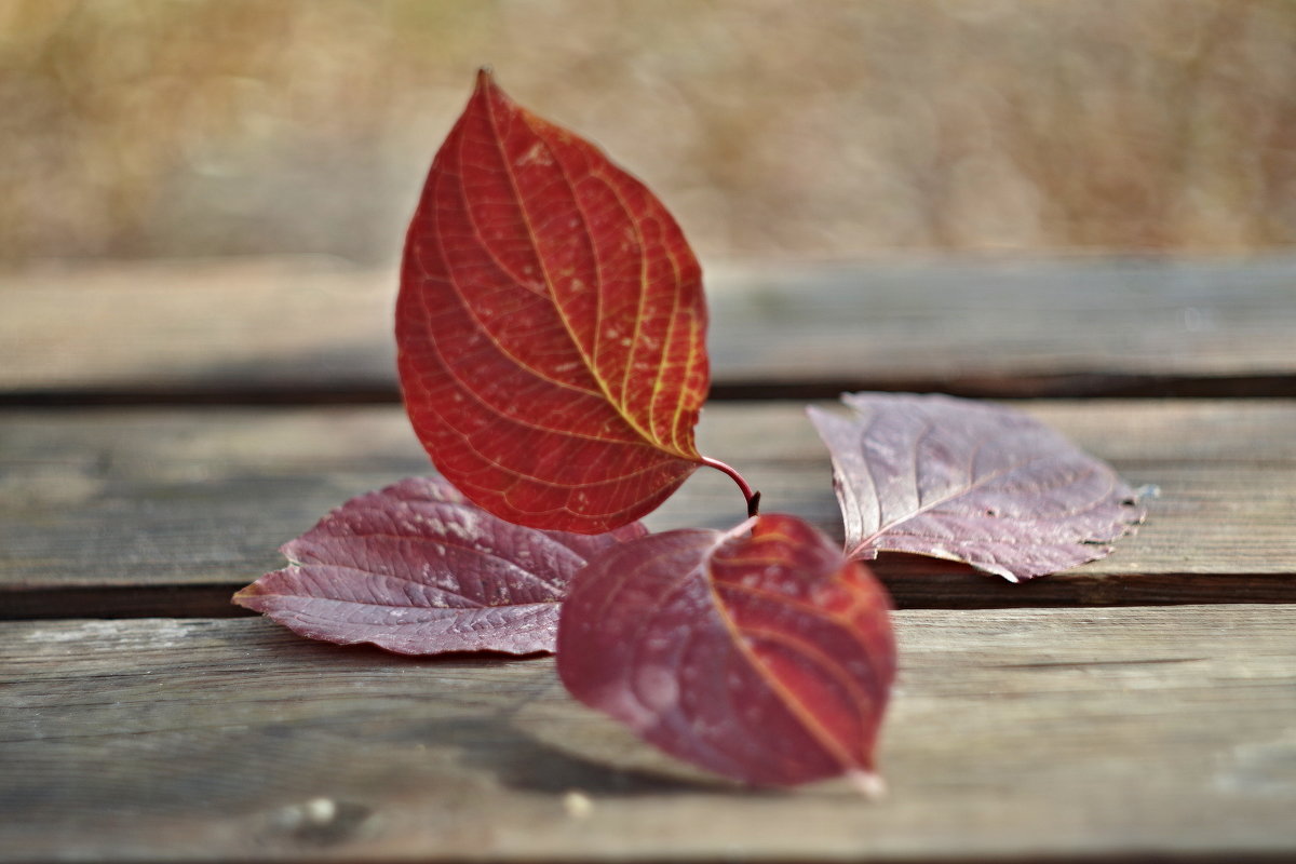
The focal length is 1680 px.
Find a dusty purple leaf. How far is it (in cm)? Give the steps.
Location: (426, 574)
Opposite edges: (234, 597), (643, 531)
Apparent span = √((643 − 234)² + (597 − 531)²) = 414 px
True span ≈ 6.3 cm
Depth = focal length × true span / apparent span = 1680 × 6.3 / 414 = 25.6 cm
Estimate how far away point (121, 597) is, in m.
0.28
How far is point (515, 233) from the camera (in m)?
0.23
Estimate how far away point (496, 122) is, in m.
0.22
